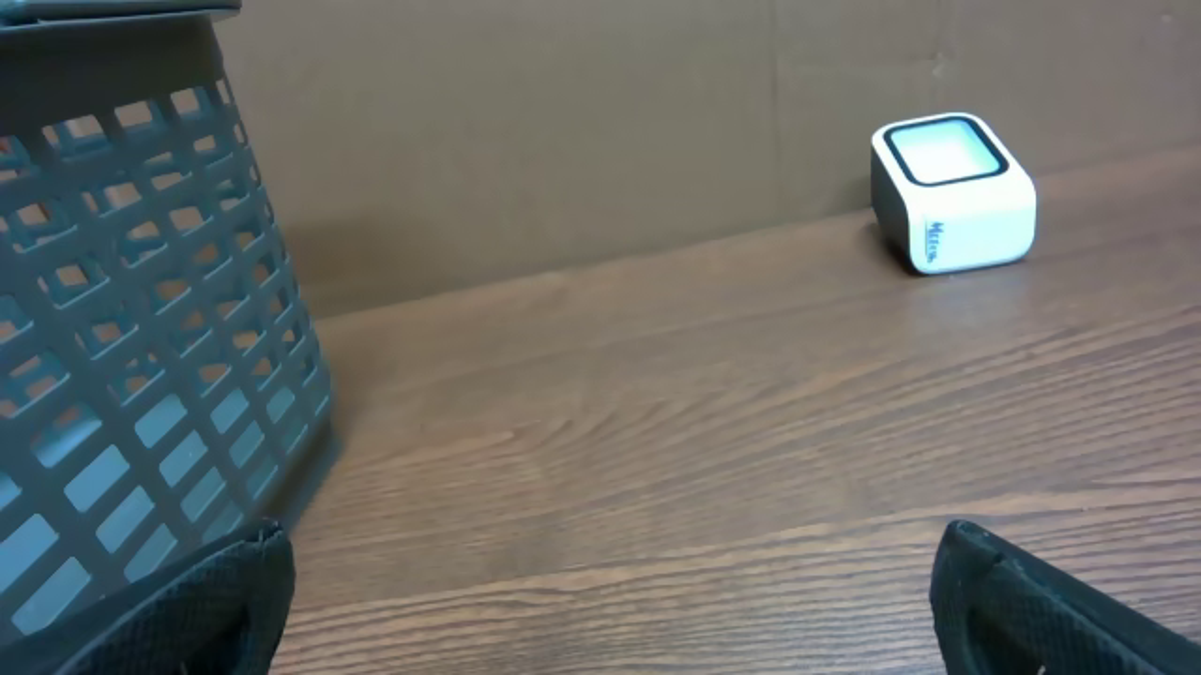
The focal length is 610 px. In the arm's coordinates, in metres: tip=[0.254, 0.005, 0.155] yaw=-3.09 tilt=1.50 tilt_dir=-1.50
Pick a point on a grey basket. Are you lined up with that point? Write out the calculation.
Grey basket: pixel (164, 375)
Spot straight below the gripper: below the image
Offset right in the image ~ -0.202 m
Offset up in the image ~ 0.154 m
Image right, in the arm's axes = (cos(yaw), sin(yaw)) = (cos(-3.09), sin(-3.09)) = (-0.999, -0.052)
Image up, in the arm's axes = (-sin(yaw), cos(yaw)) = (0.052, -0.999)
Move = offset right * image right + offset up * image up = -0.202 * (-0.999, -0.052) + 0.154 * (0.052, -0.999) = (0.210, -0.143) m
Goal = tip + move = (0.254, 0.005) + (0.210, -0.143) = (0.464, -0.138) m
Length of the move = sqrt(0.210**2 + (-0.143)**2) = 0.254 m
Lined up (within 0.02 m)? 0.254 >= 0.02, so no
